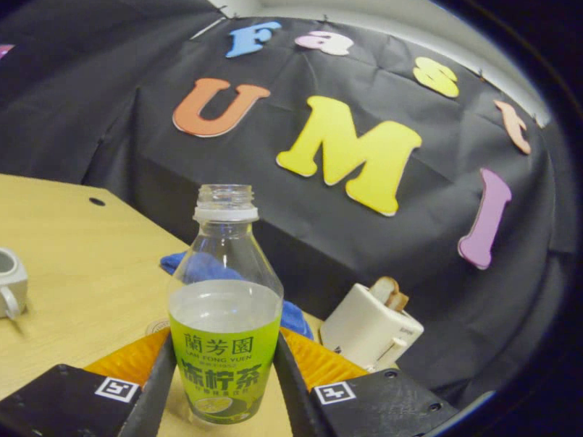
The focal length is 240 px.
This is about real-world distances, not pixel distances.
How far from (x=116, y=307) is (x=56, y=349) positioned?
127mm

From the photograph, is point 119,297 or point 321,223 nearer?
point 119,297

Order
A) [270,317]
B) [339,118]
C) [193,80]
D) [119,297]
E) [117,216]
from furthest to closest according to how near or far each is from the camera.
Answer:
1. [193,80]
2. [339,118]
3. [117,216]
4. [119,297]
5. [270,317]

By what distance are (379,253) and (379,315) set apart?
0.801 feet

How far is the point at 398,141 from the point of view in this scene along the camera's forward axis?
1.960 feet

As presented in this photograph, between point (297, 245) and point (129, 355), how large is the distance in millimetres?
521

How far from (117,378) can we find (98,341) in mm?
176

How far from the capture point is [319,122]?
2.131 feet

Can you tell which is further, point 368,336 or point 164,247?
point 164,247

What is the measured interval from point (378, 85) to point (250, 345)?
0.896m

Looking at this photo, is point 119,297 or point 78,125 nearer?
point 119,297

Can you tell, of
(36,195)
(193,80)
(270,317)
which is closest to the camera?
(270,317)

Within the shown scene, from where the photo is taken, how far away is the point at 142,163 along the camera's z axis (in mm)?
714

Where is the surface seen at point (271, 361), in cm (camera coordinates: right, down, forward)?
(-0.5, 9.4, 11.2)

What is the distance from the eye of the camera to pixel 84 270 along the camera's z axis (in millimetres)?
240

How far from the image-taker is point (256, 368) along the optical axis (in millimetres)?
99

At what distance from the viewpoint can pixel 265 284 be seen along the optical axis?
108mm

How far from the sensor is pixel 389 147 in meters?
0.599

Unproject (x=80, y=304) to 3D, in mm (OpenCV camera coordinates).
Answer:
(-250, 122, 177)

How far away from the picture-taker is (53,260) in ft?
0.666

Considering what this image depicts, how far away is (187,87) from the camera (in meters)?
0.765

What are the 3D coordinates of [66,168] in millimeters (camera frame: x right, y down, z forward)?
(-923, -272, 614)

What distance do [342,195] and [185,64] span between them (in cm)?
102.1
